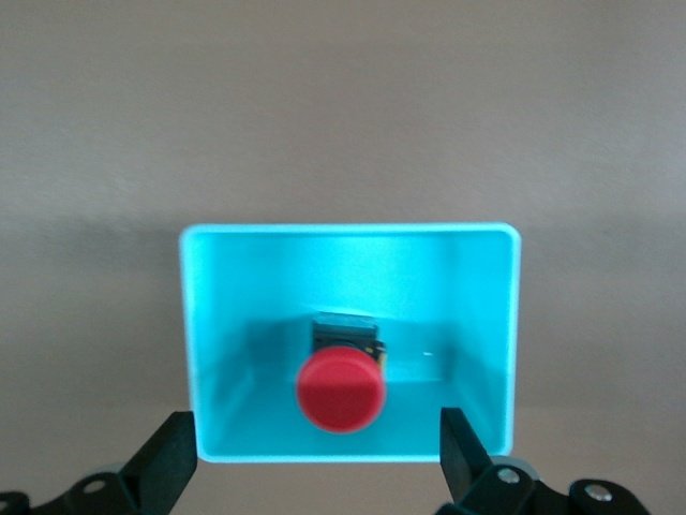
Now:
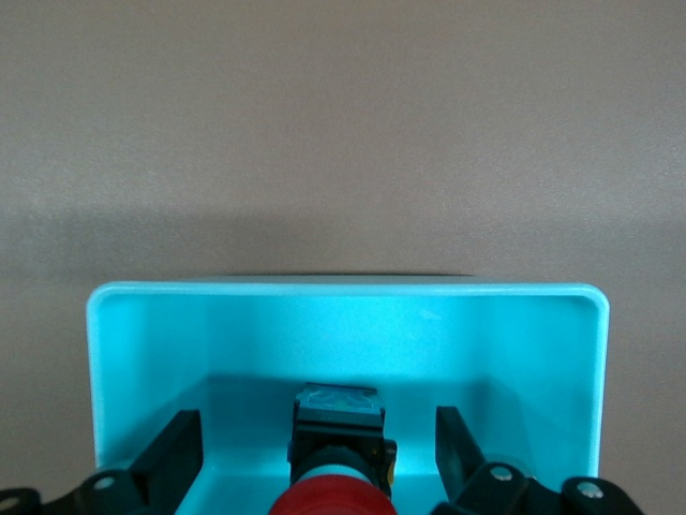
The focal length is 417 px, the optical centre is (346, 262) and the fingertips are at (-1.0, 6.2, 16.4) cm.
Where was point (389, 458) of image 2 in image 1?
[379, 352]
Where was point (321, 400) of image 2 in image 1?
[331, 320]
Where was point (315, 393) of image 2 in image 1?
[327, 317]
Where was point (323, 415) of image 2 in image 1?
[332, 328]
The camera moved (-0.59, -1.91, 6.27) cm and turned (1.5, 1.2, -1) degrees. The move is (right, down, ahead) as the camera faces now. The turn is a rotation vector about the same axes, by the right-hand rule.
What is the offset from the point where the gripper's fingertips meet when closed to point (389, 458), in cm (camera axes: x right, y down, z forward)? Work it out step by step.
Match in image 1: (379, 352)
Lens distortion: small
Without the rotation = (379, 352) rotated by (-1.5, -1.2, 1) degrees = (369, 364)
Disparity in y = 364 - 458 = -94 px
Pixels from centre = 364 - 262 = 102 px
Depth = (focal length * move down - pixels from centre * move ahead) / disparity = (417 * (-1.91) - 102 * 6.27) / (-94) = (-796.47 - 639.54) / (-94) = -1436.01 / (-94) = 15.3 cm
Right of the camera = (x - centre x) * depth / focal length = (389 - 346) * 15.3 / 417 = 1.6 cm
Down from the camera = (y - centre y) * depth / focal length = (458 - 262) * 15.3 / 417 = 7.2 cm
From the fingertips = (right, down, depth) - fingertips = (1.6, 7.2, 15.3) - (-1.0, 6.2, 16.4) = (2.6, 1.0, -1.1) cm
Is that point where the fingertips would close? maybe
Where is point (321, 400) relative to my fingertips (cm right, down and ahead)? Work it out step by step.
Match in image 1: (331, 320)
Lens distortion: small
Without the rotation = (331, 320) rotated by (-1.5, -1.2, 1) degrees = (321, 331)
Disparity in y = 331 - 400 = -69 px
Pixels from centre = 331 - 262 = 69 px
Depth = (focal length * move down - pixels from centre * move ahead) / disparity = (417 * (-1.91) - 69 * 6.27) / (-69) = (-796.47 - 432.63) / (-69) = -1229.1 / (-69) = 17.8 cm
Right of the camera = (x - centre x) * depth / focal length = (321 - 346) * 17.8 / 417 = -1.1 cm
Down from the camera = (y - centre y) * depth / focal length = (400 - 262) * 17.8 / 417 = 5.9 cm
From the fingertips = (right, down, depth) - fingertips = (-1.1, 5.9, 17.8) - (-1.0, 6.2, 16.4) = (-0.1, -0.3, 1.4) cm
Is that point where the fingertips would close? maybe
